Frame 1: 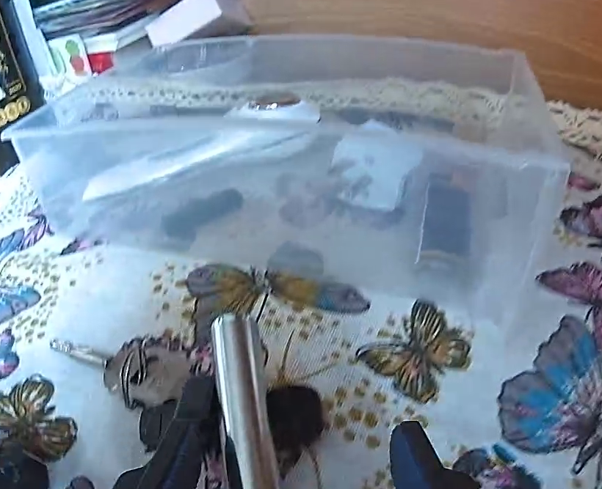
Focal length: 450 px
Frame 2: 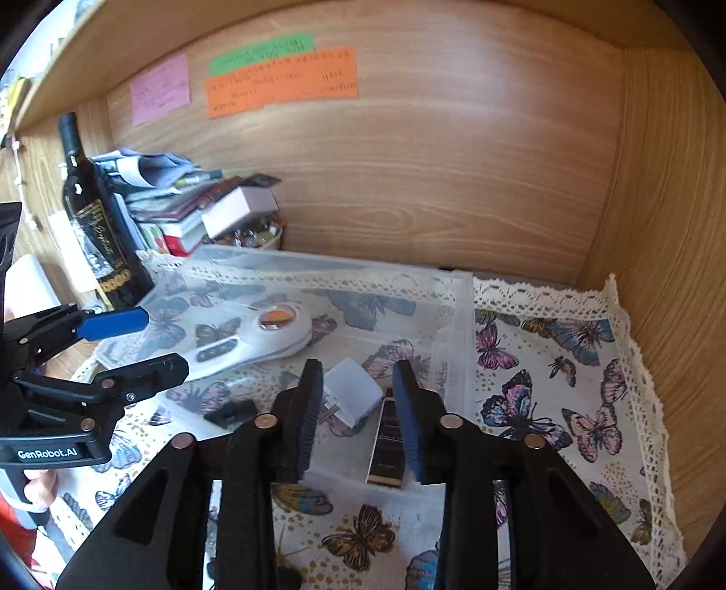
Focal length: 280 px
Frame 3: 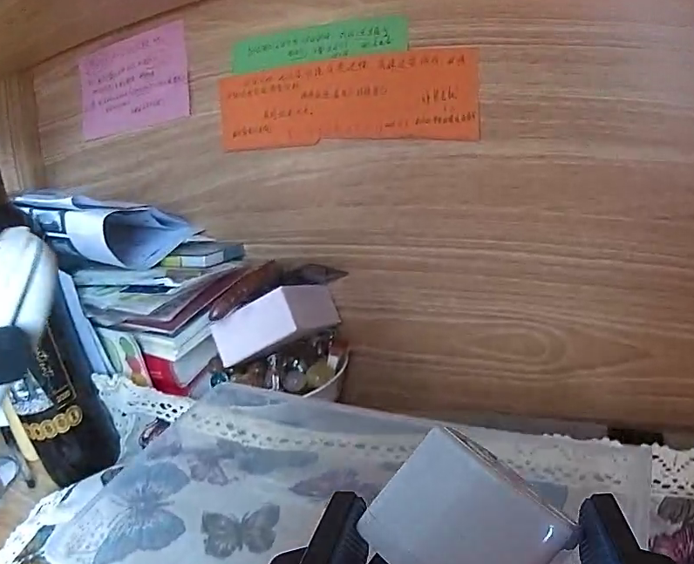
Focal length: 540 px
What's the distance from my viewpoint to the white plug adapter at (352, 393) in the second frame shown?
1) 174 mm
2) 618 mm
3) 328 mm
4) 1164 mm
1) 174 mm
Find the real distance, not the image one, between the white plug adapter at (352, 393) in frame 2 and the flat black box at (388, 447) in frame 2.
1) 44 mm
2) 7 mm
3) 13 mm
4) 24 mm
1) 44 mm
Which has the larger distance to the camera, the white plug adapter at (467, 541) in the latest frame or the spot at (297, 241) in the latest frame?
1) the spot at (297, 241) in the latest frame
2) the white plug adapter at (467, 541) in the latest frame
1) the spot at (297, 241) in the latest frame
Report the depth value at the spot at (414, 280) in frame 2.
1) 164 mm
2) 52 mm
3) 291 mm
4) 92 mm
3) 291 mm
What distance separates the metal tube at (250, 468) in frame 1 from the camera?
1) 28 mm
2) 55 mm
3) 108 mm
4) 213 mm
3) 108 mm
